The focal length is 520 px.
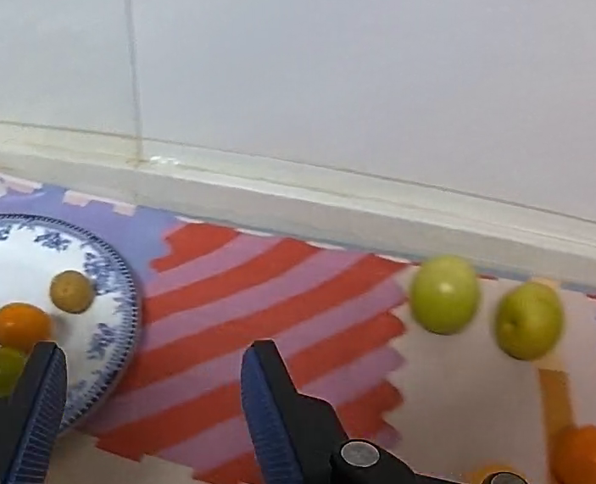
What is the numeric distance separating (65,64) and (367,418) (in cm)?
31.6

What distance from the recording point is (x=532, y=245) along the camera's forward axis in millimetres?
354

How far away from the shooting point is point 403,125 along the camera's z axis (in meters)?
0.335

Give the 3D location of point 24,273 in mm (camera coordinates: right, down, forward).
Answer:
(-186, 24, 324)

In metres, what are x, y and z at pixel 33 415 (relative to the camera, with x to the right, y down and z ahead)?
(-0.046, 0.032, 0.082)

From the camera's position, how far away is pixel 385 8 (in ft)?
0.949

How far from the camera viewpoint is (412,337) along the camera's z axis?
33.2cm

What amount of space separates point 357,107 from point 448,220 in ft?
0.333

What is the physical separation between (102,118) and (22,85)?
7.4 cm

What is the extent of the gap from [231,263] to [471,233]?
172 millimetres

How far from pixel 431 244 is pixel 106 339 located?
228mm

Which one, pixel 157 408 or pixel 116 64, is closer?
pixel 157 408

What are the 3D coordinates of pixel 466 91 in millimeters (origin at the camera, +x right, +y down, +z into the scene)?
(111, -91, 313)

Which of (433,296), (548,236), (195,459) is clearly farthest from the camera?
(548,236)

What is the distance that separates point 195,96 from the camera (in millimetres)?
345

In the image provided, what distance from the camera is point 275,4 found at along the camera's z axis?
0.977ft

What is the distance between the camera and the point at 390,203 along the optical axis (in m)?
0.368

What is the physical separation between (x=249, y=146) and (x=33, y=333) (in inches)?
7.59

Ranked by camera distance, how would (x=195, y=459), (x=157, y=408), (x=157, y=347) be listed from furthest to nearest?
(x=157, y=347)
(x=157, y=408)
(x=195, y=459)

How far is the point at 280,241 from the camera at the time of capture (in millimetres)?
374

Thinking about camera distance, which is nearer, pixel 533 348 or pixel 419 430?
pixel 419 430

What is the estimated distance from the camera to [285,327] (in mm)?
327

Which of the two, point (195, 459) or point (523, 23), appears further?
point (523, 23)
